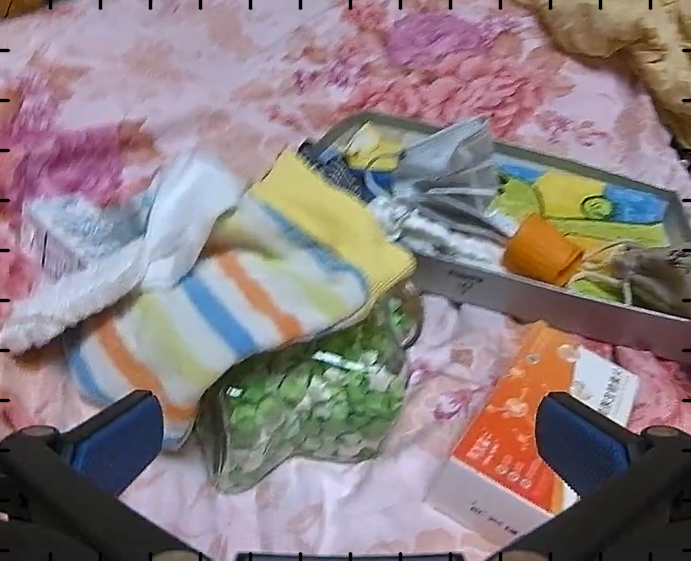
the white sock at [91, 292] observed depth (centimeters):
27.2
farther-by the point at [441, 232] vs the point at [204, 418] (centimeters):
13.5
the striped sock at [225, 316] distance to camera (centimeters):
25.9
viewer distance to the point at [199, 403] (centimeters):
26.4
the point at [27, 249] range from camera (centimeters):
37.3
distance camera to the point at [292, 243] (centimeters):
30.3
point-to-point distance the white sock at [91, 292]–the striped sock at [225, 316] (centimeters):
7.4
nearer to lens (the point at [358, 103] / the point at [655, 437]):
point at [655, 437]
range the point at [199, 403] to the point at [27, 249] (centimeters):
20.8
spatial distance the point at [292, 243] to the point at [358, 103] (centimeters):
43.2
